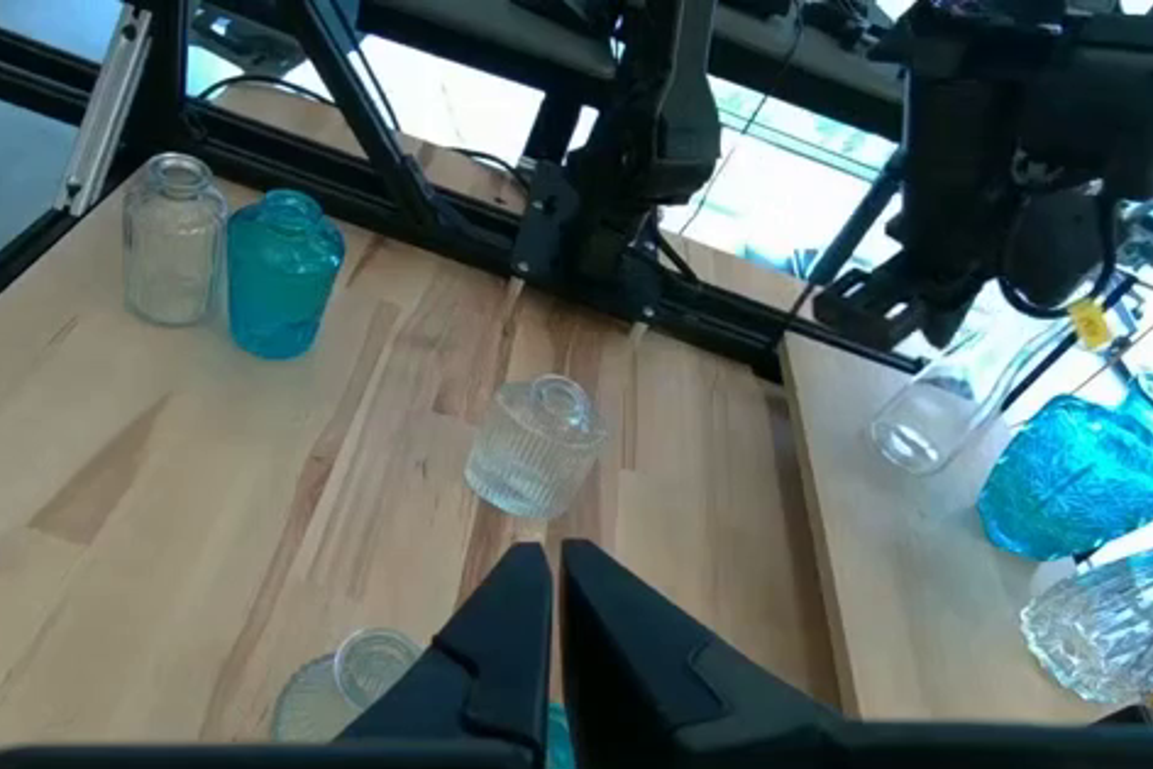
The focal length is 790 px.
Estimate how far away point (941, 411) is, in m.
0.616
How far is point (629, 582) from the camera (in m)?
0.089
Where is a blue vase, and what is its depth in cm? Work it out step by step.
Location: (1088, 479)
Endpoints: (1061, 399), (1127, 532)
Span in the image = √((1127 − 1061)² + (532 − 399)²) = 148 px
Physical span ≈ 8.8 cm
Depth = focal length × physical span / span in the image = 790 × 8.8 / 148 = 47.0 cm
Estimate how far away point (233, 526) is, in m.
0.416
